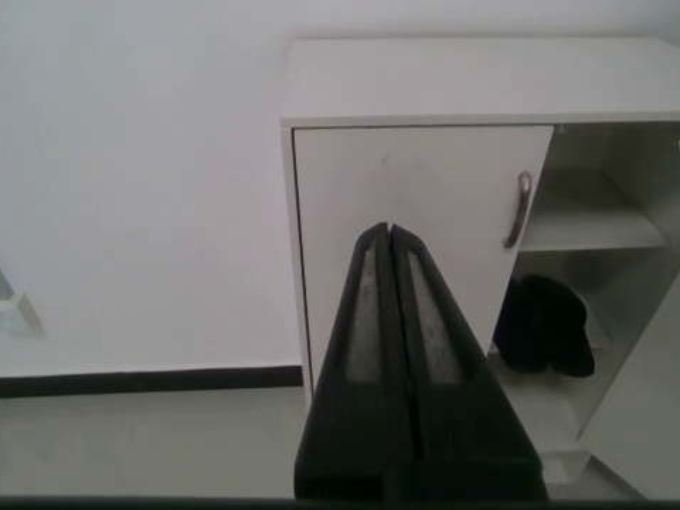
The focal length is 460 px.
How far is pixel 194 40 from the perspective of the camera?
0.686m

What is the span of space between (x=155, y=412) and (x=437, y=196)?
0.939 m

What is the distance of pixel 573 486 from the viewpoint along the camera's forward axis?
3.291 ft

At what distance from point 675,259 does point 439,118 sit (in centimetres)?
45.9

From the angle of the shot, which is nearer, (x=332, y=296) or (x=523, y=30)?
(x=332, y=296)

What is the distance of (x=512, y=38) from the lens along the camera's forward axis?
671mm

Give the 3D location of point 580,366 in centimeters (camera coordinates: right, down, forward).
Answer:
(40.1, 18.6, 76.4)

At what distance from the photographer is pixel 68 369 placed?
110.8cm

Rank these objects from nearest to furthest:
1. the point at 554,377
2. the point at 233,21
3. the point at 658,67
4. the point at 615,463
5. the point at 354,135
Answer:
the point at 354,135 → the point at 658,67 → the point at 233,21 → the point at 615,463 → the point at 554,377

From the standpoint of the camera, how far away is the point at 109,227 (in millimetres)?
871

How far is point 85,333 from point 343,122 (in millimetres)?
876

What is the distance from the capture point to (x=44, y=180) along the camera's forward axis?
2.655 ft

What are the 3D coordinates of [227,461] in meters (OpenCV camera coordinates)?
(-0.251, 0.461, 1.039)

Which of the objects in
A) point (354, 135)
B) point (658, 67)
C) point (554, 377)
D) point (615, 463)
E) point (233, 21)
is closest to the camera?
point (354, 135)

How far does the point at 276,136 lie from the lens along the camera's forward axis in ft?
2.539

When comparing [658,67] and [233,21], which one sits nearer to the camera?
[658,67]

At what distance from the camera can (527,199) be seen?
0.501 m

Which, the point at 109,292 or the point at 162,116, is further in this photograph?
the point at 109,292

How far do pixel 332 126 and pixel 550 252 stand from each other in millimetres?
706

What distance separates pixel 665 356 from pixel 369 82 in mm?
605

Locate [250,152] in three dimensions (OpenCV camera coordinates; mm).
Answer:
(-151, -173, 793)

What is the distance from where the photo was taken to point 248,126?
0.765m

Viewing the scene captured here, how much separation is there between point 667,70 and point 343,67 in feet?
1.301
